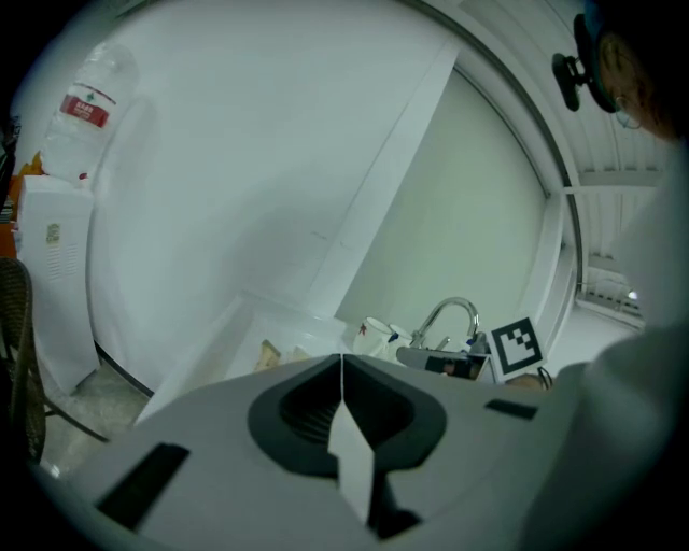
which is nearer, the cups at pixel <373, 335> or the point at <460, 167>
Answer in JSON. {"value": "cups at pixel <373, 335>"}
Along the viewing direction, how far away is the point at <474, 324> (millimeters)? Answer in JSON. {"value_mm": 325}
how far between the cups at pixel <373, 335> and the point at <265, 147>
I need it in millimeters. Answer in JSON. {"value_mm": 529}
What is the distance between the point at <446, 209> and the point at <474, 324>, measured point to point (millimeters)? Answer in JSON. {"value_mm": 529}
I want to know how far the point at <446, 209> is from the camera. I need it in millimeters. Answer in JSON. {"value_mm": 623}
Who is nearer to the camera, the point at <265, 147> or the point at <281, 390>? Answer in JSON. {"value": "point at <281, 390>"}
